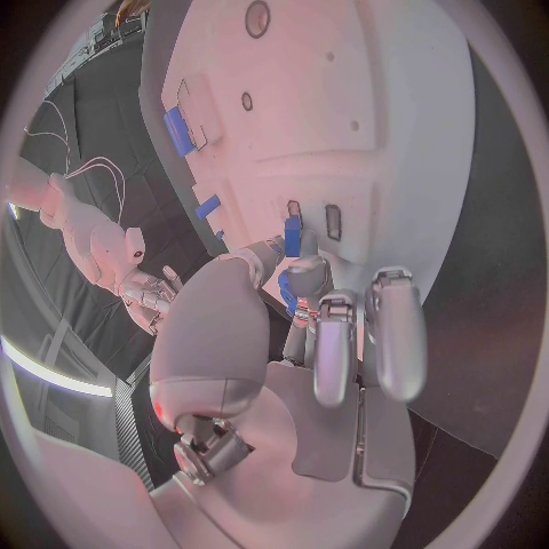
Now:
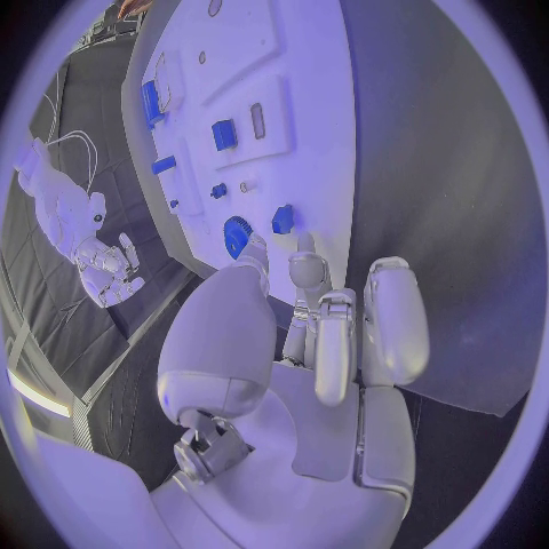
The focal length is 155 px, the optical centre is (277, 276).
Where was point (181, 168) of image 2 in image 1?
[226, 207]
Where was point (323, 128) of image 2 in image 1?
[406, 258]
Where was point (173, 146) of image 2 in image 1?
[214, 183]
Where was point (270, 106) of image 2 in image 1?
[353, 215]
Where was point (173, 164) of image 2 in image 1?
[217, 204]
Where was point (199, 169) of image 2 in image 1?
[250, 217]
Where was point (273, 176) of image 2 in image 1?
[342, 267]
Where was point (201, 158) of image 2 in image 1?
[253, 209]
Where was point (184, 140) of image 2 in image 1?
[229, 182]
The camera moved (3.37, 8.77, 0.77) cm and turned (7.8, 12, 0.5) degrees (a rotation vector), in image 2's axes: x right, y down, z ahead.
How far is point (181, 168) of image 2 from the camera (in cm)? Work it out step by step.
In image 1: (226, 207)
Lens distortion: too large to triangulate
Estimated depth ≈ 19.8 cm
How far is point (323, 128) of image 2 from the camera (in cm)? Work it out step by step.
In image 1: (406, 258)
Lens distortion: too large to triangulate
Estimated depth ≈ 9.1 cm
